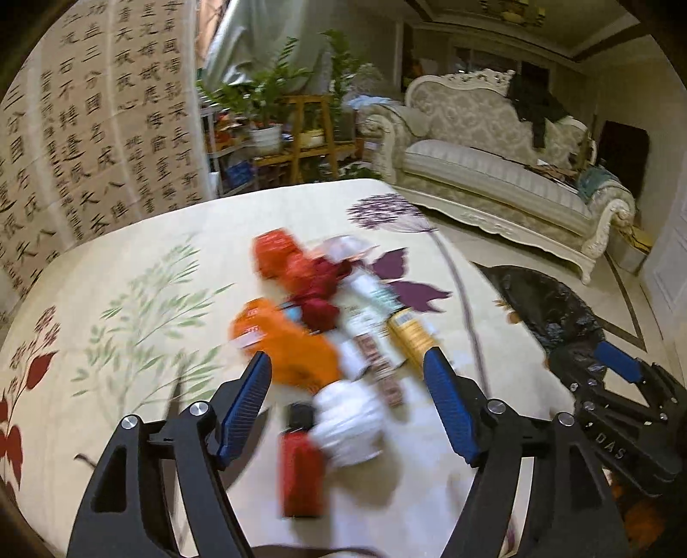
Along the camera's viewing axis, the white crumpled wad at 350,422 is 12 cm out.
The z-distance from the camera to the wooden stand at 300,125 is 102 cm.
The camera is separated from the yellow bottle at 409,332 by 17 cm.
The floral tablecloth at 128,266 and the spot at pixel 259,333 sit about 28 cm from each other.
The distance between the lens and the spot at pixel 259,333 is 15 cm.
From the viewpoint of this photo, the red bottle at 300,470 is 11 cm away.
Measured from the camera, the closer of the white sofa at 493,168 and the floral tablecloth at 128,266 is the floral tablecloth.
